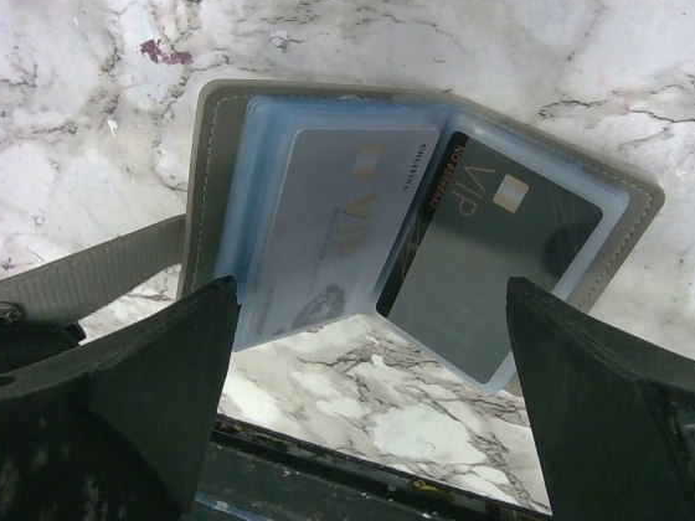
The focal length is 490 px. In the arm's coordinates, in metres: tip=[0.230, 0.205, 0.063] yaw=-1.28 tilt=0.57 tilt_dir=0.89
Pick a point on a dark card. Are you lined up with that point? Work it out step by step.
Dark card: at (494, 222)
Going straight down, the gripper lands at: (409, 241)
Gap right in the image ≈ 0.031 m
Gap up in the image ≈ 0.014 m
Image right, in the arm's axes = (cos(yaw), sin(yaw)) = (cos(-1.28), sin(-1.28)) = (0.287, -0.958)
Image up, in the arm's axes = (-sin(yaw), cos(yaw)) = (0.958, 0.287)
Move = gap right * image right + gap up * image up = 0.031 * (0.287, -0.958) + 0.014 * (0.958, 0.287) = (0.022, -0.026) m
Target = tip + move = (0.230, 0.205) + (0.022, -0.026) = (0.252, 0.179) m
Length of the move = sqrt(0.022^2 + (-0.026)^2) = 0.034 m
Lined up (within 0.02 m)? 0.034 >= 0.02, so no
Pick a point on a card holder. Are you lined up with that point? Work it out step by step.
Card holder: at (392, 205)
Going straight down, the gripper lands at: (409, 241)
Gap right in the image ≈ -0.003 m
Gap up in the image ≈ 0.018 m
Image right, in the arm's axes = (cos(yaw), sin(yaw)) = (cos(-1.28), sin(-1.28)) = (0.287, -0.958)
Image up, in the arm's axes = (-sin(yaw), cos(yaw)) = (0.958, 0.287)
Move = gap right * image right + gap up * image up = -0.003 * (0.287, -0.958) + 0.018 * (0.958, 0.287) = (0.016, 0.008) m
Target = tip + move = (0.230, 0.205) + (0.016, 0.008) = (0.246, 0.213) m
Length of the move = sqrt(0.016^2 + 0.008^2) = 0.018 m
Lined up (within 0.02 m)? 0.018 < 0.02, so yes
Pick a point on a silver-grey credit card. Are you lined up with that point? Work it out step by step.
Silver-grey credit card: at (351, 179)
Going straight down, the gripper lands at: (409, 241)
Gap right in the image ≈ -0.008 m
Gap up in the image ≈ 0.033 m
Image right, in the arm's axes = (cos(yaw), sin(yaw)) = (cos(-1.28), sin(-1.28)) = (0.287, -0.958)
Image up, in the arm's axes = (-sin(yaw), cos(yaw)) = (0.958, 0.287)
Move = gap right * image right + gap up * image up = -0.008 * (0.287, -0.958) + 0.033 * (0.958, 0.287) = (0.029, 0.017) m
Target = tip + move = (0.230, 0.205) + (0.029, 0.017) = (0.259, 0.222) m
Length of the move = sqrt(0.029^2 + 0.017^2) = 0.034 m
Lined up (within 0.02 m)? 0.034 >= 0.02, so no
